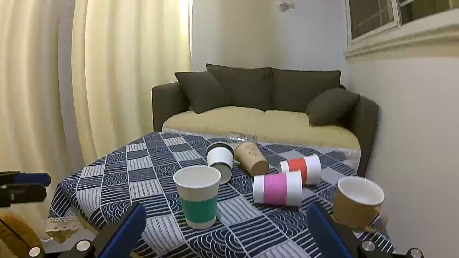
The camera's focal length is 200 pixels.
Mirror the photo across its vertical centre line. From the teal-banded cup, which way is the brown mug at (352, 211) now, left or right? left
If a tool sweeps the teal-banded cup rightward in the camera image, does the teal-banded cup get closer to the brown mug? yes
